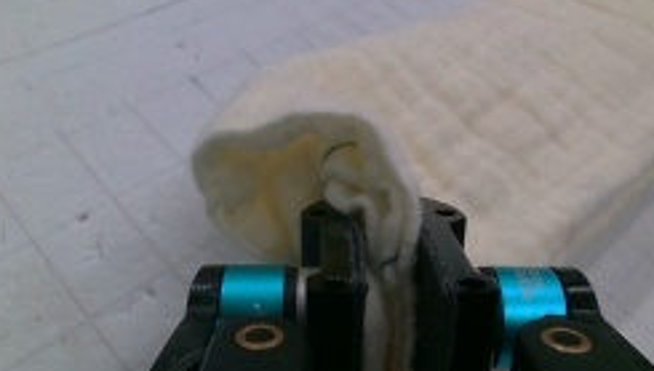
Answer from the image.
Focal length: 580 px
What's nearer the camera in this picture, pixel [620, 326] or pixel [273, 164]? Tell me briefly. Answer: Comparing how far pixel [620, 326] and pixel [273, 164] are from the camera, the nearer is pixel [273, 164].
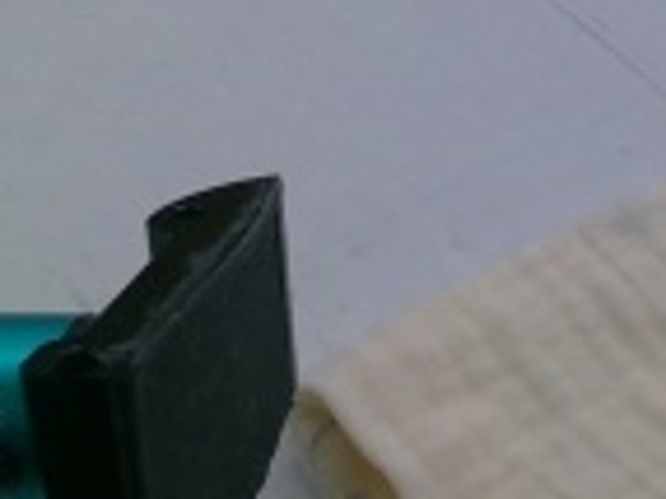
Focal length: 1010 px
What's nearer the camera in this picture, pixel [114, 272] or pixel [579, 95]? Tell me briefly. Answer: Comparing how far pixel [114, 272] and pixel [579, 95] are from the camera, the nearer is pixel [114, 272].
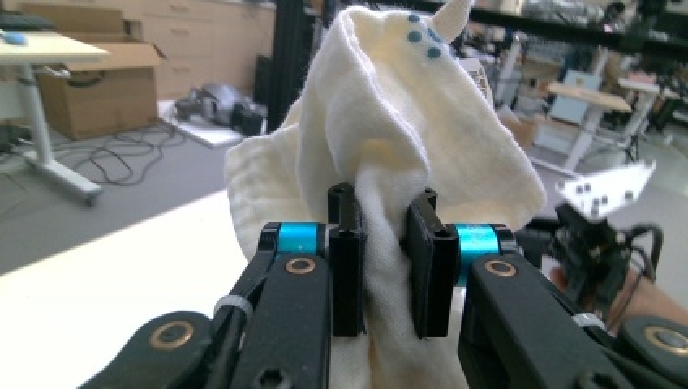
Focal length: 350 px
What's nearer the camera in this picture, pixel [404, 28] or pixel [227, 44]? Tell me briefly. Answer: Comparing how far pixel [404, 28] and pixel [227, 44] are from the camera, the nearer is pixel [404, 28].
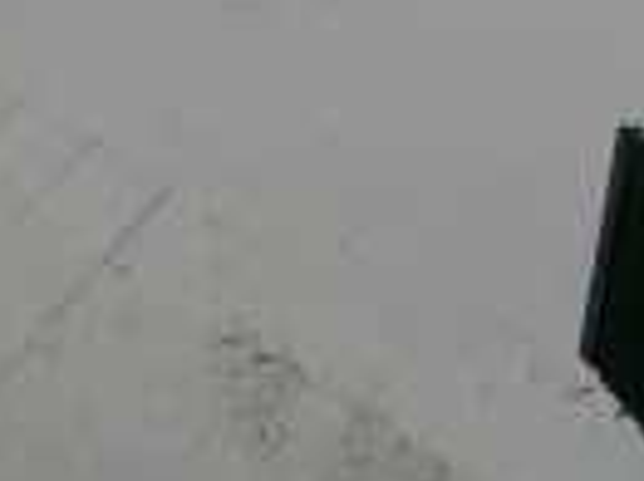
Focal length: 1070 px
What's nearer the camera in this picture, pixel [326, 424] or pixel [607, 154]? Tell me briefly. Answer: Comparing how far pixel [326, 424] and pixel [607, 154] are from the camera, the nearer is pixel [326, 424].
